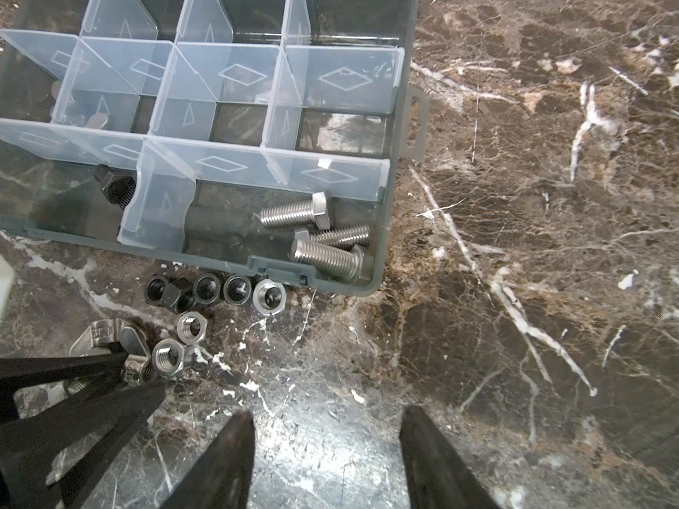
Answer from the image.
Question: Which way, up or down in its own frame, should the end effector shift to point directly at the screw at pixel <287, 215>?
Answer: up

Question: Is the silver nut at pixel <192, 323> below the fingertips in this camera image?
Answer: no

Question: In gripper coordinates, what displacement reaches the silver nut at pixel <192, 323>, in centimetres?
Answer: 9.6 centimetres left, 4.8 centimetres down, 10.7 centimetres forward

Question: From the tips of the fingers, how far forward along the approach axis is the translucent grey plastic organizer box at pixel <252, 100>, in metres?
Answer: about 0.197 metres

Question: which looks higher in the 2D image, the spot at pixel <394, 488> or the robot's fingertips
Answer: the robot's fingertips

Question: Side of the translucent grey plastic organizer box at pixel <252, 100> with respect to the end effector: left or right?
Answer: left

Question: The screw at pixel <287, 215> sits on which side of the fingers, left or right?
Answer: left

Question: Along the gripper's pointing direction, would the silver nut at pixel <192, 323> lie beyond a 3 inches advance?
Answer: yes

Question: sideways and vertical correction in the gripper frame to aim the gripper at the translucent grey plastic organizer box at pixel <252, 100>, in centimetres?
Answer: 5.7 centimetres left, 8.7 centimetres up

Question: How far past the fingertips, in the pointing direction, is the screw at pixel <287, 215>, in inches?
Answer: about 5.1 inches

